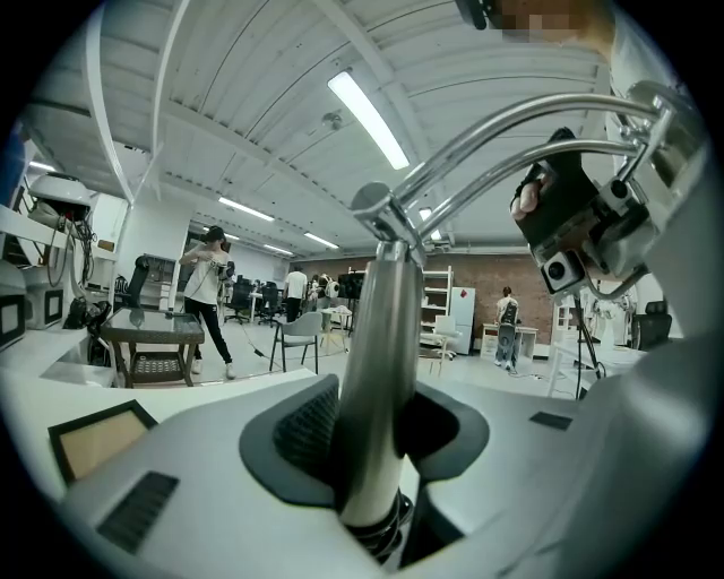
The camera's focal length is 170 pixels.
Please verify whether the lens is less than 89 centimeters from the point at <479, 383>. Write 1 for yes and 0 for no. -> 0
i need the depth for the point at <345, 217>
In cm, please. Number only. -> 355.9
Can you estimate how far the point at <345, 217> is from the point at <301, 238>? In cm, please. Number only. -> 195.2
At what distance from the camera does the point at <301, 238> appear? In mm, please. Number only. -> 4880
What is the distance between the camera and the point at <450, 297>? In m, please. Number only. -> 3.664
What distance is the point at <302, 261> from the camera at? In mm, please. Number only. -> 5297
